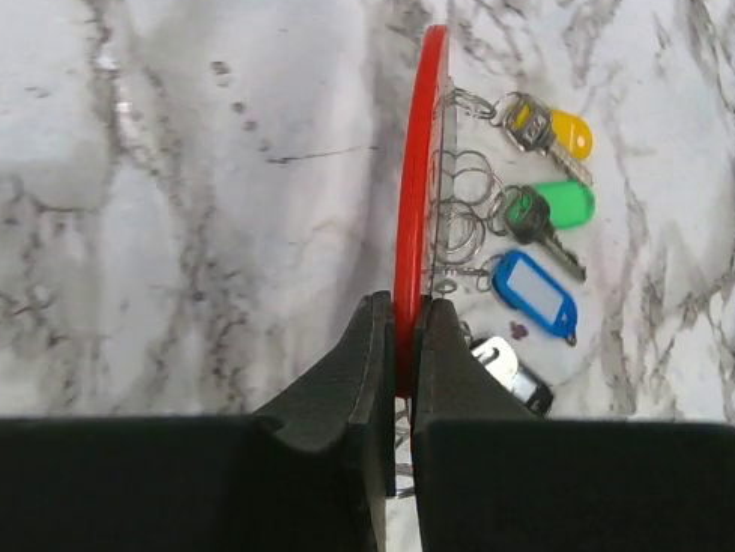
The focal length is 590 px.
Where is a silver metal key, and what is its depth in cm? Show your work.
Position in the image: (528, 121)
Opposite edges: (510, 105), (591, 186)
Size in pixels = √((591 - 510)² + (186 - 105)²) = 115 px
True size ≈ 5.5 cm
Distance from the camera = focal length · true size / size in pixels = 590 · 5.5 / 115 = 28.2 cm
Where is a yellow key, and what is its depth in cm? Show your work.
Position in the image: (574, 136)
Opposite edges: (551, 108), (590, 152)
Size in pixels = √((590 - 551)² + (152 - 108)²) = 59 px
True size ≈ 2.9 cm
Distance from the camera = focal length · true size / size in pixels = 590 · 2.9 / 59 = 29.0 cm
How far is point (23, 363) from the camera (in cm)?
17.9
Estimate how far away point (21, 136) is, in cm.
18.6
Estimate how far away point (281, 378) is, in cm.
21.2
